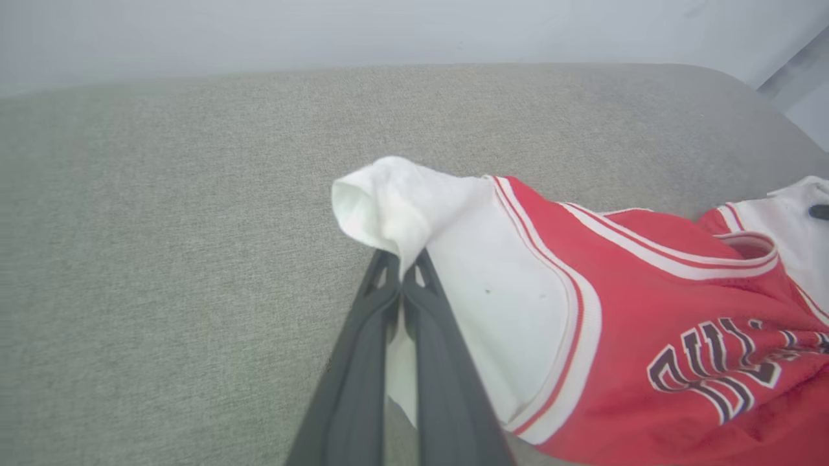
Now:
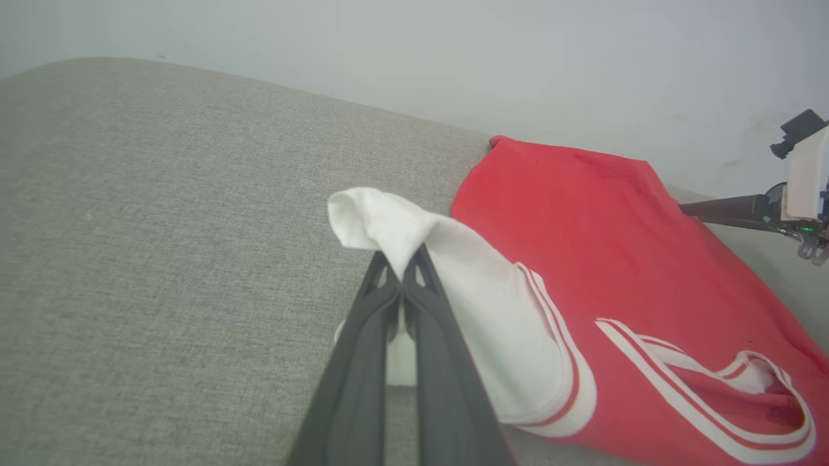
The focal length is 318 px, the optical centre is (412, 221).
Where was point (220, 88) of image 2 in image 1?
[71, 129]
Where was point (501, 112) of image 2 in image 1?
[426, 23]
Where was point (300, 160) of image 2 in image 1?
[180, 210]
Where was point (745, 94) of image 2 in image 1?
out of view
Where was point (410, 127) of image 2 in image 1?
[309, 100]
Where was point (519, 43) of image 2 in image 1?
out of view
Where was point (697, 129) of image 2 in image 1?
out of view
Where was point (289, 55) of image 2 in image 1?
[150, 28]
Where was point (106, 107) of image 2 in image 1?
out of view
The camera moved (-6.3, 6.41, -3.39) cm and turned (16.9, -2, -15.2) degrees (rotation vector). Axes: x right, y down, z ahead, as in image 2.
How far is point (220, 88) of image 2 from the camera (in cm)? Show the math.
Same point in image 1: (71, 129)
Lens distortion: too large to triangulate
Depth by eye ≈ 31.8 cm
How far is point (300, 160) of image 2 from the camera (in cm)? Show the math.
Same point in image 1: (180, 210)
Lens distortion: small
Corrected for the turn = (180, 210) rotated by (-16.9, 2, 15.2) degrees = (194, 244)
Parallax in x = 194 − 300 = -106 px
Pixels from centre = 194 − 412 = -218 px
Depth = (focal length × move right − pixels from centre × move ahead) ÷ parallax = (318 × (-6.3) − (-218) × (-3.39)) ÷ (-106) = (-2003.4 − 739.02) ÷ (-106) = -2742.42 ÷ (-106) = 25.9 cm
